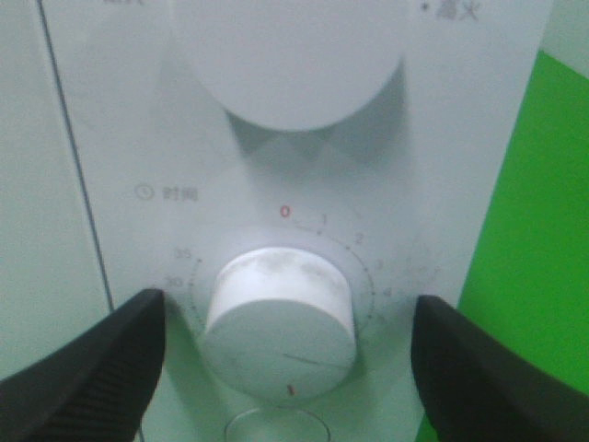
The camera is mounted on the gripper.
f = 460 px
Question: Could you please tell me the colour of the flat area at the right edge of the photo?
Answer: It is bright green.

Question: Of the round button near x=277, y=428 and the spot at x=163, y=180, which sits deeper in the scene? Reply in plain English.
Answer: In this photo, of the round button near x=277, y=428 and the spot at x=163, y=180, the more distant one is the round button near x=277, y=428.

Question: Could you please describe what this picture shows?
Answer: A close-up of a white appliance panel with two round knobs, the lower one surrounded by dial markings, with dark gripper fingers on either side and a green area at the right.

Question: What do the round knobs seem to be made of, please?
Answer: Plastic, it seems.

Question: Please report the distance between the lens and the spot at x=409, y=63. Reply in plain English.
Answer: Seen from the camera, the spot at x=409, y=63 lies at a depth of 9.0 cm.

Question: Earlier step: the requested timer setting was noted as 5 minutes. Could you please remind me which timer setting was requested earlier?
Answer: 5 minutes

